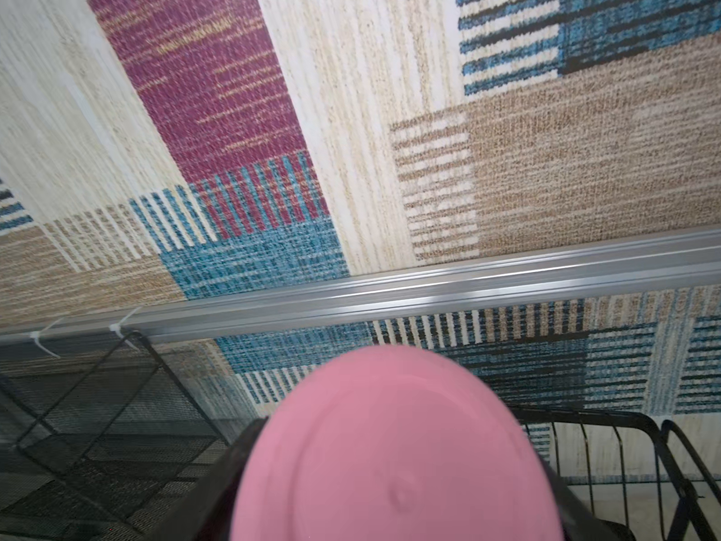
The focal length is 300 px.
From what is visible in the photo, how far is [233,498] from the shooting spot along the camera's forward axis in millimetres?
84

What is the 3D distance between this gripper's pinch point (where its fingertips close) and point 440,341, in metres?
0.300

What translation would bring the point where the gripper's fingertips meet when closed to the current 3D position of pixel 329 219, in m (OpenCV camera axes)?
(-0.037, -0.099, 0.224)

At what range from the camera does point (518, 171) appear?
0.273m

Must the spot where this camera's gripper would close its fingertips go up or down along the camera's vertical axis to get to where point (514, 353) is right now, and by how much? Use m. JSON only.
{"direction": "down", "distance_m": 0.046}

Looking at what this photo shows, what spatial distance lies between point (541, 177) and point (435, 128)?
108 millimetres

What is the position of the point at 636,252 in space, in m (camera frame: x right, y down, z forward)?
(0.210, -0.013, 0.217)

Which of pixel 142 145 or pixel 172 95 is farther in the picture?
pixel 142 145

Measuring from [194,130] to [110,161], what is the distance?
0.101 m

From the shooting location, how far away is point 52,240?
37.7 cm

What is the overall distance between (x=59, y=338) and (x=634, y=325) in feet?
2.177

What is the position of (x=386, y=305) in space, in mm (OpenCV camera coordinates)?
(25, 30, 279)

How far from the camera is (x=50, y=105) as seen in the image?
0.298m

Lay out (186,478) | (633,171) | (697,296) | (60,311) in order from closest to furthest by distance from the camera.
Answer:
(186,478) → (633,171) → (697,296) → (60,311)

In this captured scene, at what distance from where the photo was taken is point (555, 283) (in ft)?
0.769

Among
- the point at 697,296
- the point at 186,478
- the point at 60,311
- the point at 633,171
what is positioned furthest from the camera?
the point at 60,311

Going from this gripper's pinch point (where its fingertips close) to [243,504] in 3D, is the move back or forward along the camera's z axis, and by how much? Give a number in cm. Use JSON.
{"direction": "back", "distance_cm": 2.7}

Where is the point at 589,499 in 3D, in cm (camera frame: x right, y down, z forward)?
(4.9, 4.5, 6.2)

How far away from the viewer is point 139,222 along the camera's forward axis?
34.9cm

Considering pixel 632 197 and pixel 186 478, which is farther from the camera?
pixel 632 197

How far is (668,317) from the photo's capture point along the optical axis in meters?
0.312

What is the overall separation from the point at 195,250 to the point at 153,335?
0.315 ft

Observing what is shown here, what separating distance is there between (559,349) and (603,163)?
0.668 ft

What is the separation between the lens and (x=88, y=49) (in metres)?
0.269

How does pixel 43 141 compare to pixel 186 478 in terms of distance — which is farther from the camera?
pixel 43 141

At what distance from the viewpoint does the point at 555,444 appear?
1.376 feet

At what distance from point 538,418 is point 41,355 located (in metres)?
0.575
